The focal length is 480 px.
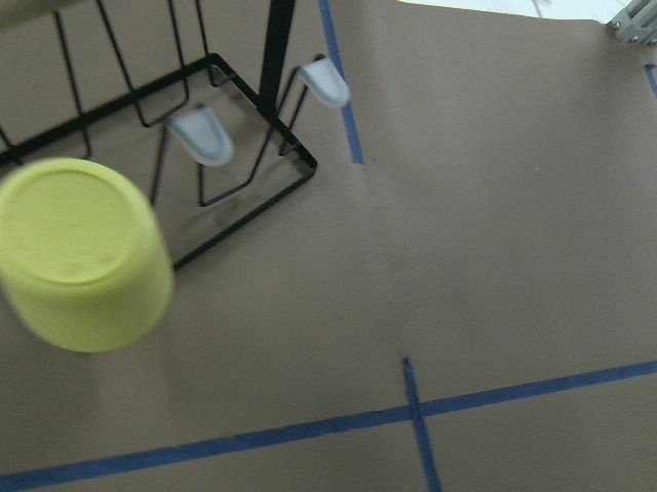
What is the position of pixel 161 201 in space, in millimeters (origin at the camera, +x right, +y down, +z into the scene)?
(-128, -36, 365)

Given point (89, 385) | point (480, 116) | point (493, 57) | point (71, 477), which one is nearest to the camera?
point (71, 477)

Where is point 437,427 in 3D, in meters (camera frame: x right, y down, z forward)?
(0.081, 0.134, 0.356)

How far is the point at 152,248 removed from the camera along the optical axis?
0.642 feet

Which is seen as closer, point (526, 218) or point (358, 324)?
point (358, 324)

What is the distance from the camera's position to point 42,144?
1.174 feet

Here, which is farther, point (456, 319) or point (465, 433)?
point (456, 319)

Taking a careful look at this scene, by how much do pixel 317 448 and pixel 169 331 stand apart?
131mm

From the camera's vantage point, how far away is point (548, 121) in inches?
19.94

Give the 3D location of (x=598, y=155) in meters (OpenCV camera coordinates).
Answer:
(0.287, -0.099, 0.506)

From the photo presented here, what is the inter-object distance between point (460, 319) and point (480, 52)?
306mm

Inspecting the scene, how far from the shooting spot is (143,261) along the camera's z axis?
192 mm

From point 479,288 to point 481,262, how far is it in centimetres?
2.4

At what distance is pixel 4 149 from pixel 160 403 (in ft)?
0.724

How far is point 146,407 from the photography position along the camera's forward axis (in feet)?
1.028

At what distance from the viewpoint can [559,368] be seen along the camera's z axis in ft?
1.310

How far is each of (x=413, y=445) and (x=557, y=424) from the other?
0.126 m

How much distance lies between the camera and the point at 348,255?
0.390 m

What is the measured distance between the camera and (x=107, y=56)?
40.2 centimetres

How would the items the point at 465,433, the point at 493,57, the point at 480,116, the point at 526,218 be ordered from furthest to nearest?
the point at 493,57, the point at 480,116, the point at 526,218, the point at 465,433

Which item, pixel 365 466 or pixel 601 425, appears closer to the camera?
pixel 365 466

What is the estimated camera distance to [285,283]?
368mm

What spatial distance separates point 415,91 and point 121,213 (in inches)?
14.17
